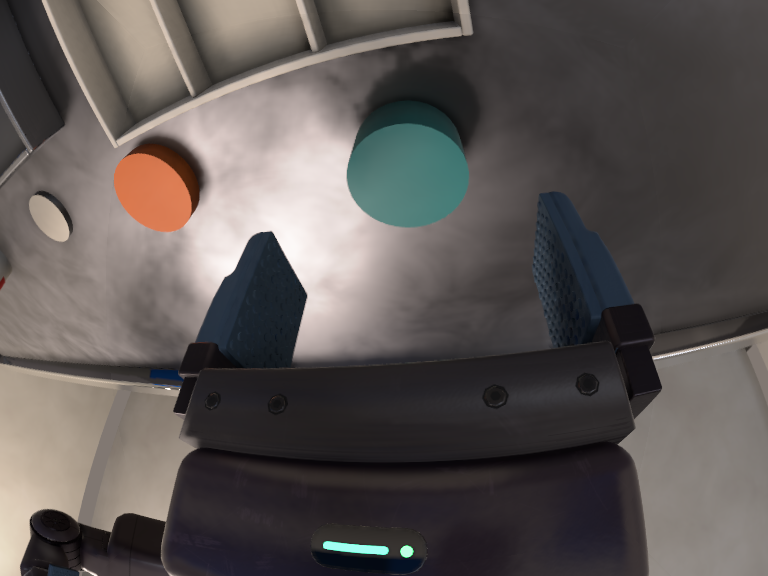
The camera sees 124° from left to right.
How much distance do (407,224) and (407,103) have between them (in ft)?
0.190

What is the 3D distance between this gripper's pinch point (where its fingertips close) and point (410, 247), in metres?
0.091

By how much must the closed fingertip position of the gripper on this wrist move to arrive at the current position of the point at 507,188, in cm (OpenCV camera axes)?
(5.9, -4.0, 5.2)

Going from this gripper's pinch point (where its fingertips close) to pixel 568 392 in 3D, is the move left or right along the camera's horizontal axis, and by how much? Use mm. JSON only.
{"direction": "right", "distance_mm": 24}

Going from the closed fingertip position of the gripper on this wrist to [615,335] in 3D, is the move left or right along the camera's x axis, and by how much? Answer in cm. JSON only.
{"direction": "right", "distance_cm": 4.2}

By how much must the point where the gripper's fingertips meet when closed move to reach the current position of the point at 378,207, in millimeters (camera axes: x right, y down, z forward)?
(-12, -23, 32)

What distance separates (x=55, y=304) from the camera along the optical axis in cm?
30.9

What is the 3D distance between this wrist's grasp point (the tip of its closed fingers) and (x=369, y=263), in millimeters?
104

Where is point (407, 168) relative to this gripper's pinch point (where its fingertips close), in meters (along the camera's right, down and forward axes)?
(0.001, -0.037, 0.015)

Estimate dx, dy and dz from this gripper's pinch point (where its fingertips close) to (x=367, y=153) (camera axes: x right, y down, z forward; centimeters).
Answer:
(-1.6, -4.2, 1.1)

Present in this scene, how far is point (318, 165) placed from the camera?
17.9 cm

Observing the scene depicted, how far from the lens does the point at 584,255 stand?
8.4 cm

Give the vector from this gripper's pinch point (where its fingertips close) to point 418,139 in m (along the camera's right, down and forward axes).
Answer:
(0.005, -0.046, 0.005)

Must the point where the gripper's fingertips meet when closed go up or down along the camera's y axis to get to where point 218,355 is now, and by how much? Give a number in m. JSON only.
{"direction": "down", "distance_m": 0.034}

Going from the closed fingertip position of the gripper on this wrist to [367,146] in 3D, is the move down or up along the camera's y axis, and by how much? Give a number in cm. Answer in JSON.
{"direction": "up", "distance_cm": 4.4}

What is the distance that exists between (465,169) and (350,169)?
0.050 m

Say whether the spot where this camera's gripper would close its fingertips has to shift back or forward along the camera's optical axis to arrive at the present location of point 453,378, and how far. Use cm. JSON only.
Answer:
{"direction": "back", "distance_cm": 6.6}

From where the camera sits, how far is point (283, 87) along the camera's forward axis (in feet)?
0.477

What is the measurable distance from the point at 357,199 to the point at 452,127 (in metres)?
0.055

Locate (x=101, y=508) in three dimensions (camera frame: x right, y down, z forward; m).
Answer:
(-1.997, 1.559, 1.585)
